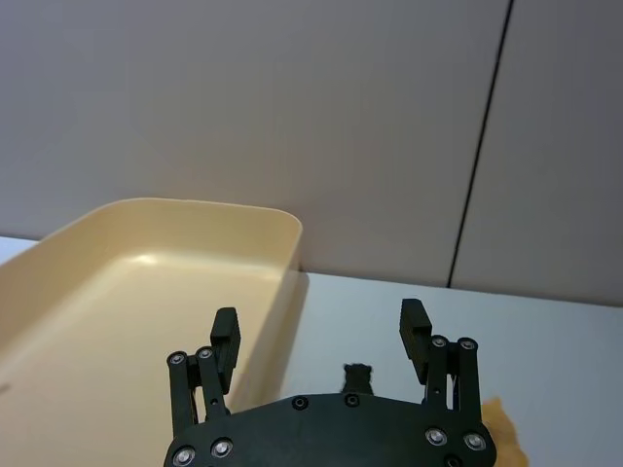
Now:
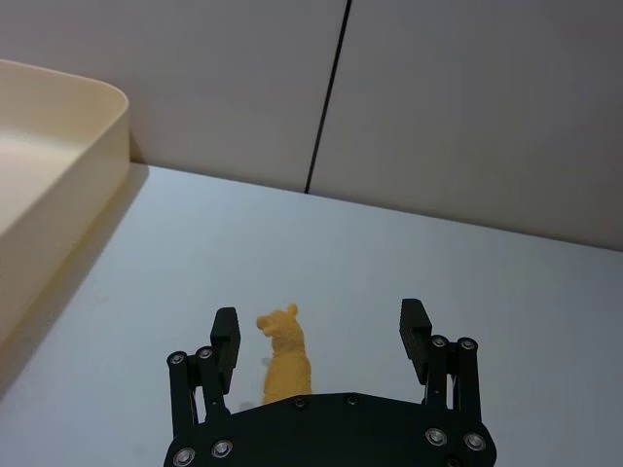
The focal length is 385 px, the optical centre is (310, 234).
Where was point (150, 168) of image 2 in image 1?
[309, 275]
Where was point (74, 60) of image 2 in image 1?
[258, 195]
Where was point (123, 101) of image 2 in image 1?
[297, 224]
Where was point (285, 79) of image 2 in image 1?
[430, 192]
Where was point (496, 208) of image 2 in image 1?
out of view
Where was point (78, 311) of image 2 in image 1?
hidden
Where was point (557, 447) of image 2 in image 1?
out of view
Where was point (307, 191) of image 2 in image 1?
[449, 286]
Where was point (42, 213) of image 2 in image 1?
[270, 320]
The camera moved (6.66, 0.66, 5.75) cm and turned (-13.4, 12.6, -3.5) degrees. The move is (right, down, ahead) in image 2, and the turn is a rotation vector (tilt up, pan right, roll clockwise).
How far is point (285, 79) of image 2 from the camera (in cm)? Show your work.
Same point in image 1: (430, 192)
Lens distortion: small
Corrected for the turn = (430, 192) rotated by (13.4, -12.6, 3.5) degrees = (350, 106)
Shift in x = 350 - 285 = 65 px
Pixels from centre = 350 - 310 = 40 px
Depth = (focal length · move right - pixels from centre · move ahead) / shift = (385 · 6.66 - 40 · 5.75) / 65 = (2564.1 - 230) / 65 = 2334.1 / 65 = 35.9 cm
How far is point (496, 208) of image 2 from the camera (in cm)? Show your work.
Same point in image 1: out of view, so can't triangulate
Depth by eye ≈ 44.4 cm
